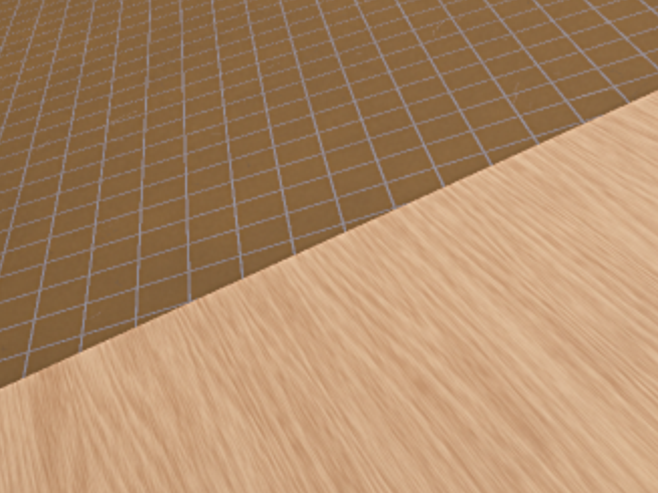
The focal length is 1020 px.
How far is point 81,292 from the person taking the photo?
367 millimetres

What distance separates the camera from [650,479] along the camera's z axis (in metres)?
0.227

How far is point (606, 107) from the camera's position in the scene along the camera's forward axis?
1.222 ft

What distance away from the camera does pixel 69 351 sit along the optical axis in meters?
0.338

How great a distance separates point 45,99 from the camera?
0.538m

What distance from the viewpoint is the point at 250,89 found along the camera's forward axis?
47.6 centimetres

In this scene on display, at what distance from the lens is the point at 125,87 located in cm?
52.1

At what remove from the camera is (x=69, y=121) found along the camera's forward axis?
50.4 centimetres

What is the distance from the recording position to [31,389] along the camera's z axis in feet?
1.067
